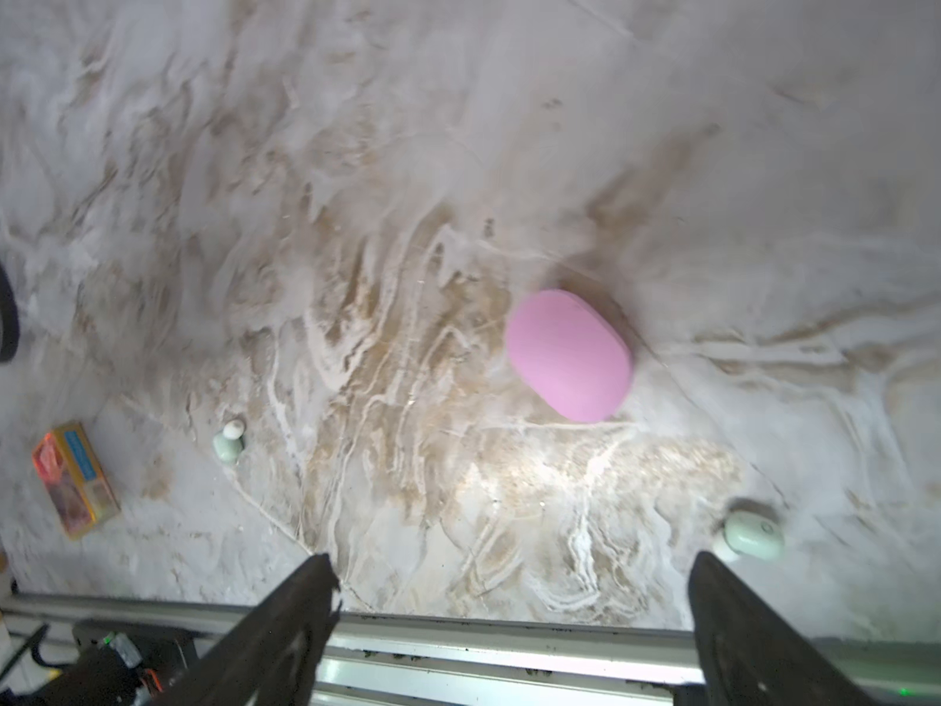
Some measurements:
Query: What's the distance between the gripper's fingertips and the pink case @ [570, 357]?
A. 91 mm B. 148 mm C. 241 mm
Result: A.
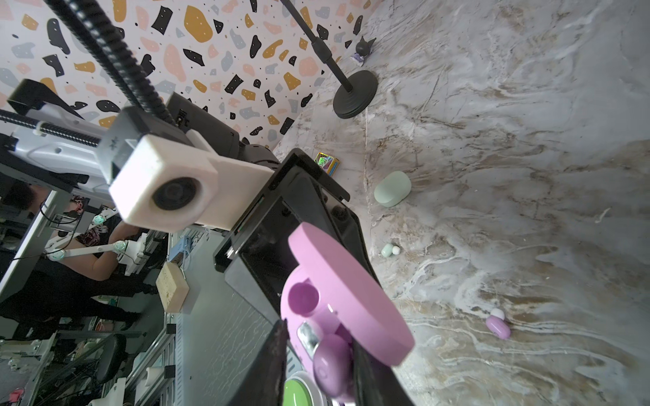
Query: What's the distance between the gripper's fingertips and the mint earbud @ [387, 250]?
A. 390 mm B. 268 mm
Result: B.
